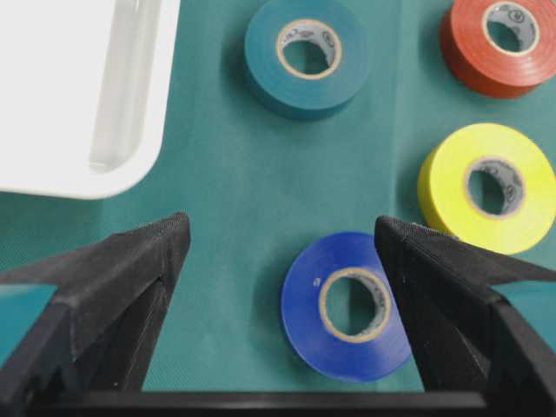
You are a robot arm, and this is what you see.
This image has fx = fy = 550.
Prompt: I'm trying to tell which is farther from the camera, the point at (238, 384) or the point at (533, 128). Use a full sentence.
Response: Of the point at (238, 384) and the point at (533, 128), the more distant from the viewpoint is the point at (533, 128).

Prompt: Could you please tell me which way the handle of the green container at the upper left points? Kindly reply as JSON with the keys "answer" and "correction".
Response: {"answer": null, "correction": "The container at the upper left is white, not green, and no handle is visible on it."}

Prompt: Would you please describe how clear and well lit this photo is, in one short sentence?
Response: The photo is evenly lit and reasonably clear, though a little soft.

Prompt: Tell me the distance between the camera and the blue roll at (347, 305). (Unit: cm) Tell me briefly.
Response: The blue roll at (347, 305) sits 29.4 cm from the camera.

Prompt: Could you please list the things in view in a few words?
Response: Four tape rolls, a white tray, black gripper fingers.

